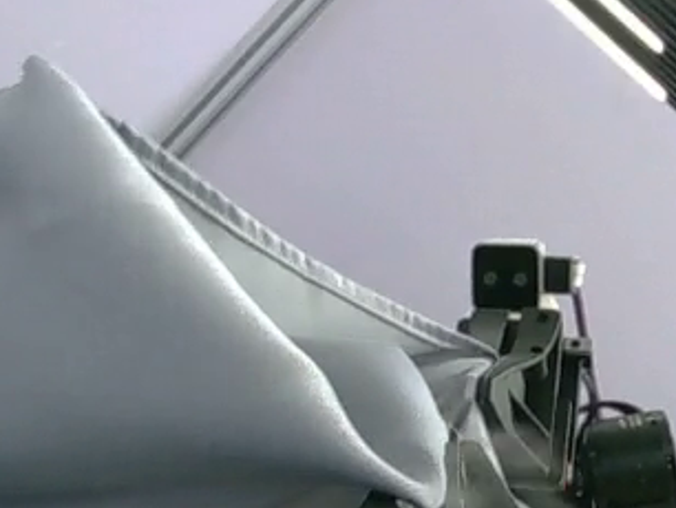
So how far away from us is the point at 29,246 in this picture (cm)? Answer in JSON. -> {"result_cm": 14.1}
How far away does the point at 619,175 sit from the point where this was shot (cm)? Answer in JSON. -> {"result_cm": 87.6}
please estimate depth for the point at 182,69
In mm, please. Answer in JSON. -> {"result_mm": 972}
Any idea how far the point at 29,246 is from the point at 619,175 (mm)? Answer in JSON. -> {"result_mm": 812}
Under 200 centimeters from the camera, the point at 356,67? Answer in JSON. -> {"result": true}
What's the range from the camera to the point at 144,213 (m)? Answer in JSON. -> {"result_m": 0.140}
